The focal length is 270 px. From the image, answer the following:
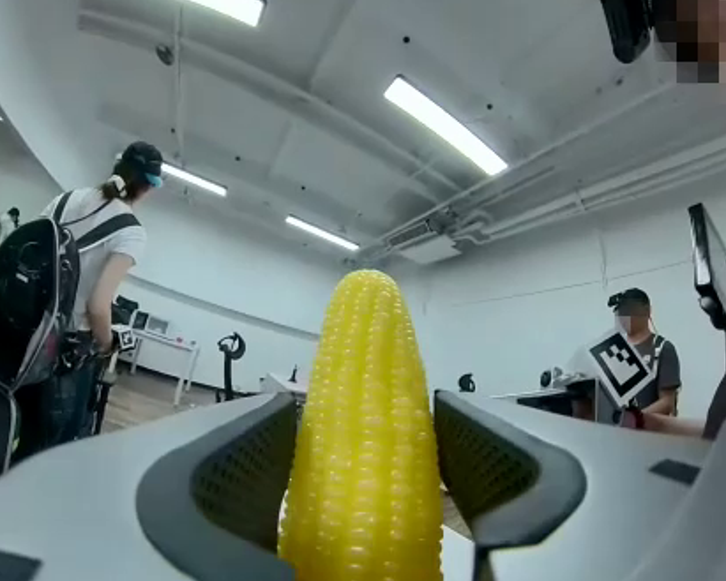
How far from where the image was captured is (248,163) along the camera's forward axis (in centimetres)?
354.9

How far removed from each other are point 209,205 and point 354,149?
3138 millimetres

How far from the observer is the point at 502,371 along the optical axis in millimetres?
2812

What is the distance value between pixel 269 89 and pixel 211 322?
3708mm

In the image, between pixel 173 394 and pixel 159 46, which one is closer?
pixel 159 46

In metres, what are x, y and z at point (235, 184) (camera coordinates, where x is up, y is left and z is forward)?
(1.646, 2.022, 3.771)

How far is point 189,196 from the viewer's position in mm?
3922

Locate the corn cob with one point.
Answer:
[363,468]

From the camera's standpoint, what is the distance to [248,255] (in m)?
4.62

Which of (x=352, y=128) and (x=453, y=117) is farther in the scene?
(x=352, y=128)

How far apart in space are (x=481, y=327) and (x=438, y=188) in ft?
6.27

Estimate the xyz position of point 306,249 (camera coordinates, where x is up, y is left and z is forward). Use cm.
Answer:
(79.8, 112.5, 518.5)

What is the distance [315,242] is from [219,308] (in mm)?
2124

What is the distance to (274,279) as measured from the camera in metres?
4.82

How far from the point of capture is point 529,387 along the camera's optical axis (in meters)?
2.49

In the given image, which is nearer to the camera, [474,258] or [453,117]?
[453,117]

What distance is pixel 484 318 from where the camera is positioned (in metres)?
3.24

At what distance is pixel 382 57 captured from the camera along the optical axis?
6.421 ft
